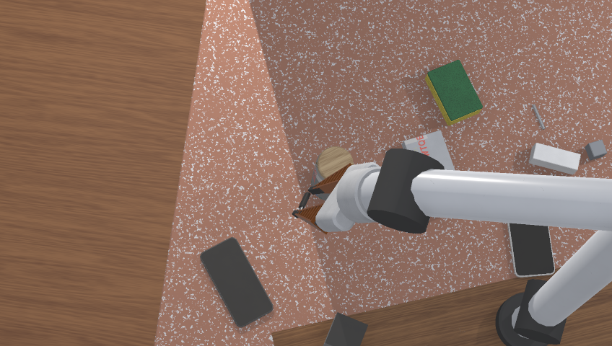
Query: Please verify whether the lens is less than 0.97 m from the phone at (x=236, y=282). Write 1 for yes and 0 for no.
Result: 0
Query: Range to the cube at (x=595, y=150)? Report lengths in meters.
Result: 2.24
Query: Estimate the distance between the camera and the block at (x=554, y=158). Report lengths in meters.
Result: 2.22
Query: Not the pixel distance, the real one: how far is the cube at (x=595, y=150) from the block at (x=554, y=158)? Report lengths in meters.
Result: 0.08
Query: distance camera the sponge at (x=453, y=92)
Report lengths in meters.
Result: 2.24
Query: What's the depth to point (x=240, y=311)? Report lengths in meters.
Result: 2.14
